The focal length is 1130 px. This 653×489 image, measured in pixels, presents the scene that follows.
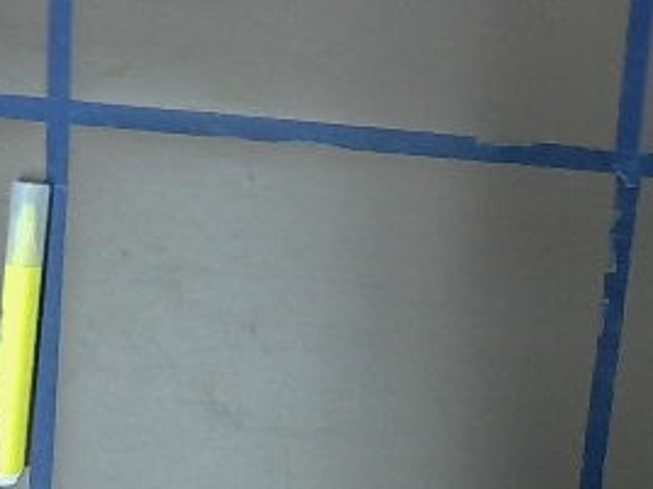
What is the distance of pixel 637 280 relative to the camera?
480mm

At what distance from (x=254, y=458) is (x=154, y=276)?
0.301 ft

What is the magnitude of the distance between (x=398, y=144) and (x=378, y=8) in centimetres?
5.7

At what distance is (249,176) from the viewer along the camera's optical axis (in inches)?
18.97

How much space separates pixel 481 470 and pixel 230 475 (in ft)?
0.363

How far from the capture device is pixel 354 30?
1.555ft

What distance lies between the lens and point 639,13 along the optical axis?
1.539 ft

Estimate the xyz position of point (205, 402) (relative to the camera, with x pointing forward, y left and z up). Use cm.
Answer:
(49.3, 5.3, -7.0)

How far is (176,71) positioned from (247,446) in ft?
0.541

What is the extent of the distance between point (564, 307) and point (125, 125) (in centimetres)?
20.2

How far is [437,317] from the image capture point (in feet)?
1.591

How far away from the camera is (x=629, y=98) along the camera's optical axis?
1.550 feet

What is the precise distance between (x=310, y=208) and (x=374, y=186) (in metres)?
0.028

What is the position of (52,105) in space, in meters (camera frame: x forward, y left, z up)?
(0.482, 0.116, 0.059)

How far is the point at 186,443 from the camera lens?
0.495 meters

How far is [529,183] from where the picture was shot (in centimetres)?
47.8

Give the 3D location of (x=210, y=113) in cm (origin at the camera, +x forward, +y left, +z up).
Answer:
(48.0, 4.9, 5.5)

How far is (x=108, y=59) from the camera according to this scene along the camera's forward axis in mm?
479
